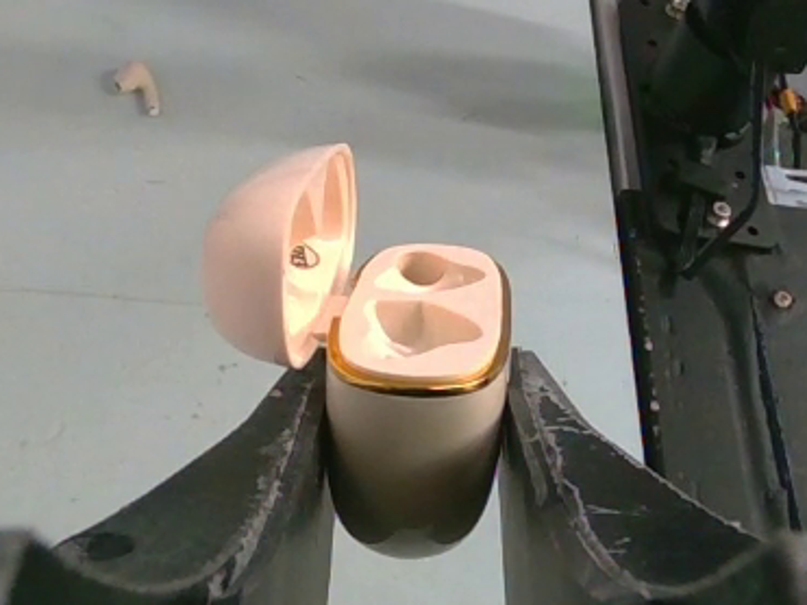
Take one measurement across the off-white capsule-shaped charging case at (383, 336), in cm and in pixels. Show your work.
True span ~ 5.0 cm
Opposite edges: (273, 166), (487, 496)
Span in the image = sqrt((487 - 273)**2 + (496 - 166)**2) = 393 px
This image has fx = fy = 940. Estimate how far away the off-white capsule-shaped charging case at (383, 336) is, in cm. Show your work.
Distance = focal length * true span / span in the image = 940 * 5.0 / 393 = 12.0 cm
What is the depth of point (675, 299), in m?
0.47
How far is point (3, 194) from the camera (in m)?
0.42
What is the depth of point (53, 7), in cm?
49.8
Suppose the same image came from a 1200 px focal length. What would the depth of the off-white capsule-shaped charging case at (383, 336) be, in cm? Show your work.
Distance = focal length * true span / span in the image = 1200 * 5.0 / 393 = 15.3 cm
